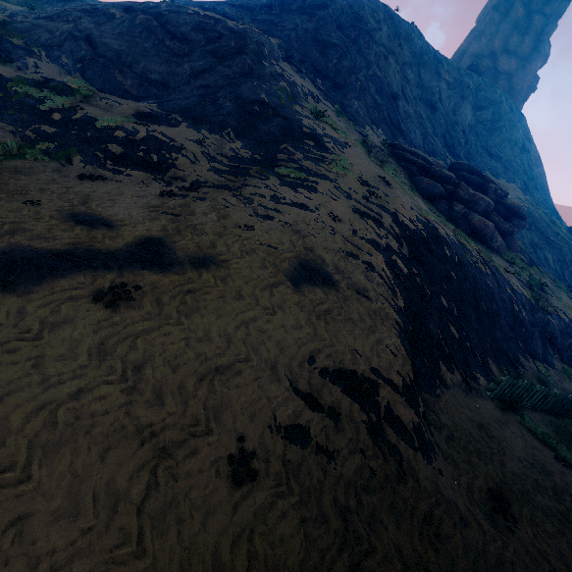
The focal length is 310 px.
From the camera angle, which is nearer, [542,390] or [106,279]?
[106,279]

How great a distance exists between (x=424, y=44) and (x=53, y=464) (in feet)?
191

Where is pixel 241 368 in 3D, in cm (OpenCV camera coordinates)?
(-75, 140, 539)

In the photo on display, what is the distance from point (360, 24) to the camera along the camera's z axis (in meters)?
32.1

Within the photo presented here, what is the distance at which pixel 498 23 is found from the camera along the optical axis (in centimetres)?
6194

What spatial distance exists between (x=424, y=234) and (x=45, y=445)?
47.4 ft

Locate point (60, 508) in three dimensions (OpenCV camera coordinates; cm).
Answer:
(-227, 223, 320)

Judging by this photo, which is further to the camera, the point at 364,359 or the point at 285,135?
the point at 285,135

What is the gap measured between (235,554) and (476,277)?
16228 millimetres

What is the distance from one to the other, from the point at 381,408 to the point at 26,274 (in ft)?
23.0

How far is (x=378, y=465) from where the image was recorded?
5.58 metres

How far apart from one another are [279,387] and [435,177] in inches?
898

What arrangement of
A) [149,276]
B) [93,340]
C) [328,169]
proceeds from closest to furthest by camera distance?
[93,340] → [149,276] → [328,169]

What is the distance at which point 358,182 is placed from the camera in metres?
14.5

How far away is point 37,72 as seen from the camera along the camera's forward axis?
1638 centimetres

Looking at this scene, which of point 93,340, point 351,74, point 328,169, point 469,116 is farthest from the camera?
point 469,116

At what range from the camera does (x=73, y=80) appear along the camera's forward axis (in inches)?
612

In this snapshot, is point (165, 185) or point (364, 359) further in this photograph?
point (165, 185)

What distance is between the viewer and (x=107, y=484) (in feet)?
11.6

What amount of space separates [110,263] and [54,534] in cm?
464

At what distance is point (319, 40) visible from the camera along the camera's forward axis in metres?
29.4

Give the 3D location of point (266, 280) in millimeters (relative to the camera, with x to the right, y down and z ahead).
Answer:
(-474, -150, 7603)

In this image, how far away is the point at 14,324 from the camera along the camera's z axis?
4603 mm
